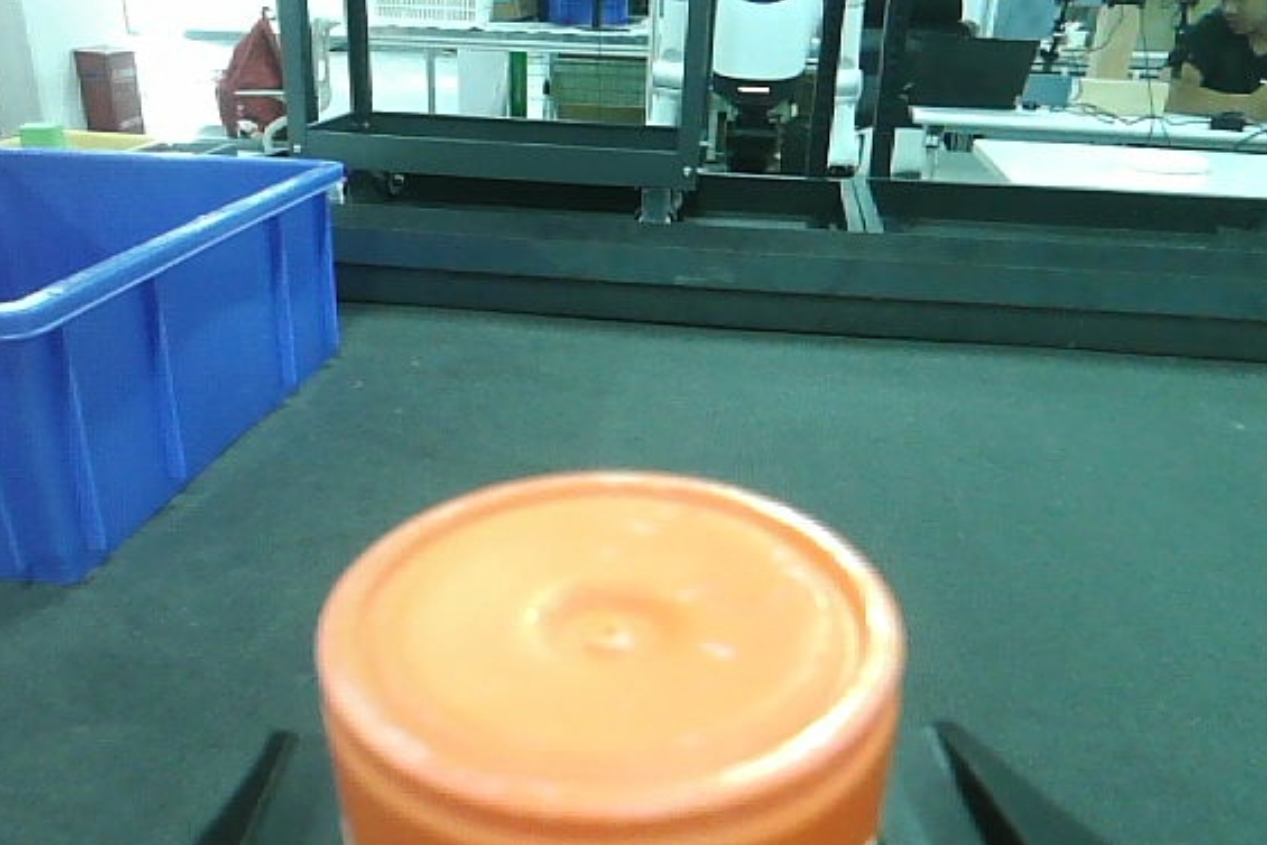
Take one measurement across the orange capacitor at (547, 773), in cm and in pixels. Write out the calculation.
Real span ≈ 4.2 cm
Edges: (335, 773), (886, 773)
Span in the image = 886 − 335 = 551 px
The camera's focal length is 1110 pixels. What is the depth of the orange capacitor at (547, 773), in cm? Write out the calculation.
Distance from the camera = focal length × real span / span in the image = 1110 × 4.2 / 551 = 8.5 cm
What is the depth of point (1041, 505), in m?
0.791
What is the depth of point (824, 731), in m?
0.080
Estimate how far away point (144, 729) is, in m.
0.536
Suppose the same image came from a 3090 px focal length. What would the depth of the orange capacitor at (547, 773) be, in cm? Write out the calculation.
Distance from the camera = focal length × real span / span in the image = 3090 × 4.2 / 551 = 23.6 cm
